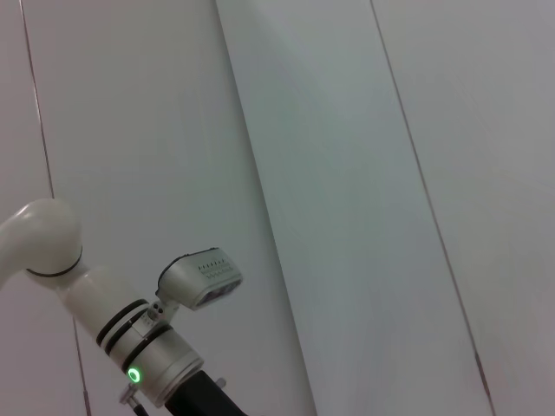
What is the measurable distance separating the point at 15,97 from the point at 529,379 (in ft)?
2.733

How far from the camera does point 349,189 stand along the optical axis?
2.393ft

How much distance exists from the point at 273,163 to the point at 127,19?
38.4 centimetres

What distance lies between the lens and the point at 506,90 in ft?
1.661

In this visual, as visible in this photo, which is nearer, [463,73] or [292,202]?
[463,73]

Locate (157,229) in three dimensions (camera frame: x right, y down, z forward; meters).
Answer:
(-0.215, 0.033, 0.895)

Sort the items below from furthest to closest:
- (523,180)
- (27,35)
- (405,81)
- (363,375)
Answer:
(27,35) > (363,375) > (405,81) > (523,180)

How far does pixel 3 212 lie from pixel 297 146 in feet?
1.508

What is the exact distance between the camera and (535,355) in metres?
0.515

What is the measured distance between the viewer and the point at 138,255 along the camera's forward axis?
0.871m

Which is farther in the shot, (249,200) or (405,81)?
(249,200)

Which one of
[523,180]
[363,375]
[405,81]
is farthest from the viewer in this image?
[363,375]

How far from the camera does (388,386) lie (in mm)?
706

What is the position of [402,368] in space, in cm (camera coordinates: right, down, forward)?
(15.3, 20.4, 67.7)

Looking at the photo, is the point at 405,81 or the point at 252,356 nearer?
the point at 405,81

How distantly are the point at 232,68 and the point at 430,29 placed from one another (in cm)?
48.6

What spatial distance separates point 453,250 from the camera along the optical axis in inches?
23.02

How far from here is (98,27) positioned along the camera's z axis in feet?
3.092

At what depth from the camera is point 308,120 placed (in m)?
0.793

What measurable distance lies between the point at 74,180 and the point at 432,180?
573 mm

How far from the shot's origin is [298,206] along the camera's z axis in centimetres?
84.4

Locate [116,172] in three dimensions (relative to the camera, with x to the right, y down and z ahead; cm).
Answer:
(-28.2, -6.2, 89.1)

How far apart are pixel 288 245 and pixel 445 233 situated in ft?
1.128
